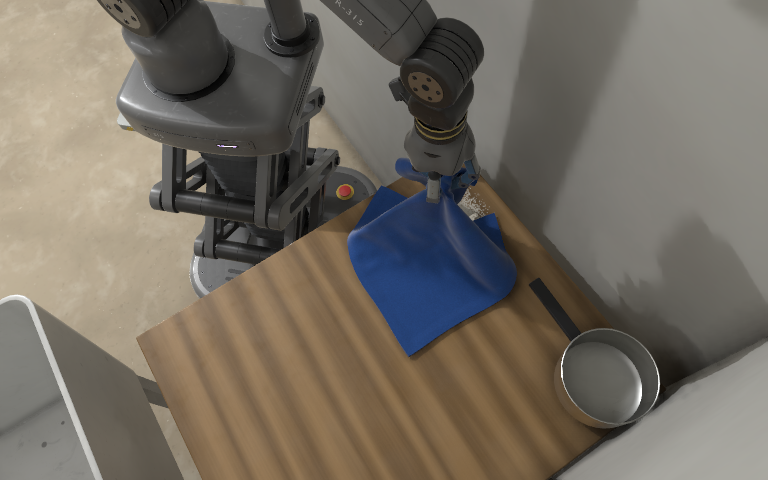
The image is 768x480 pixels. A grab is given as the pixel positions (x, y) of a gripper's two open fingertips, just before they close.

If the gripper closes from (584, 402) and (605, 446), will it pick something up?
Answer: No

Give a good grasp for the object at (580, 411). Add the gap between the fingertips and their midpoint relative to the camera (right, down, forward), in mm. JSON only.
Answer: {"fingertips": [[560, 419], [580, 395]], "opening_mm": 43, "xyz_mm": [246, 221, 763]}

